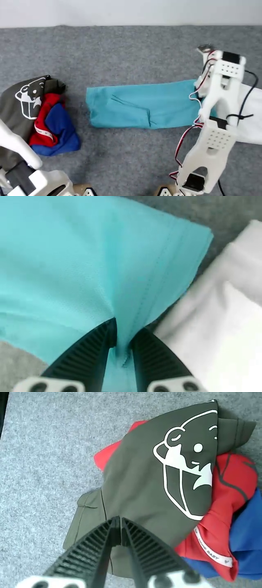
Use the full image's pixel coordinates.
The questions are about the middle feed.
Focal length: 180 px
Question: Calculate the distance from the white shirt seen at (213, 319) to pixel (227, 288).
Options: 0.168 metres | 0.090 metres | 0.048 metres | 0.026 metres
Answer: 0.026 metres

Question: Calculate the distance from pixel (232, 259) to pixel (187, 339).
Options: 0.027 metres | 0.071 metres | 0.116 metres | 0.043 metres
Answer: 0.071 metres

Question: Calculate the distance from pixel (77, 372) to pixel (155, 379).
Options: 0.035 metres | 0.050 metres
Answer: 0.035 metres

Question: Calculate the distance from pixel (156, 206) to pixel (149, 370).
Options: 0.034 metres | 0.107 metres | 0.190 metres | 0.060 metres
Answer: 0.107 metres

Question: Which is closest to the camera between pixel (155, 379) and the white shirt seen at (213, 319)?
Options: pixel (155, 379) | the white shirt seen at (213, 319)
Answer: pixel (155, 379)

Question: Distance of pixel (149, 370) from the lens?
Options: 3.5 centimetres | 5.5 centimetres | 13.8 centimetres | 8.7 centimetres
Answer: 8.7 centimetres

